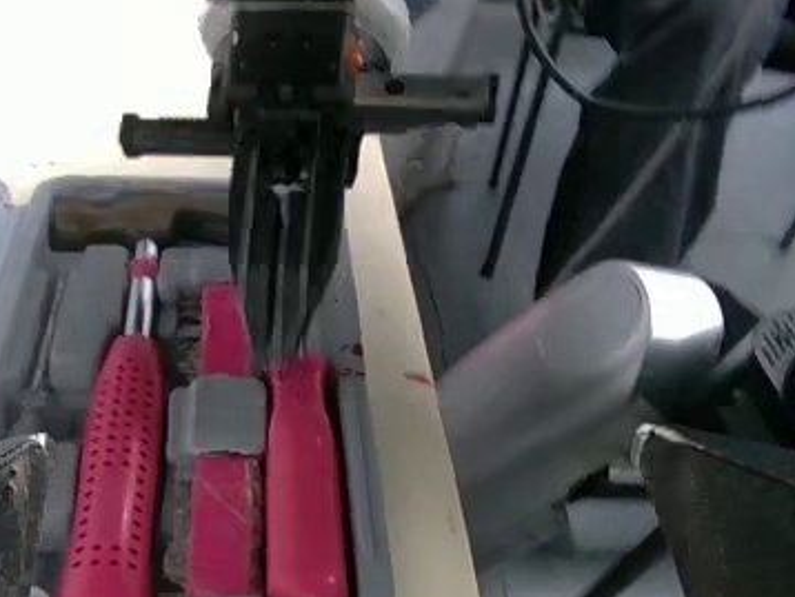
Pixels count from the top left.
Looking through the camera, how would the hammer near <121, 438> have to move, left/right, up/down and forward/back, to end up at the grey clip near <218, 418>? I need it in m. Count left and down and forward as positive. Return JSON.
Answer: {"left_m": -0.027, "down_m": -0.005, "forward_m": 0.006}
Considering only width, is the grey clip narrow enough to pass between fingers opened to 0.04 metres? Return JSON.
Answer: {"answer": true}
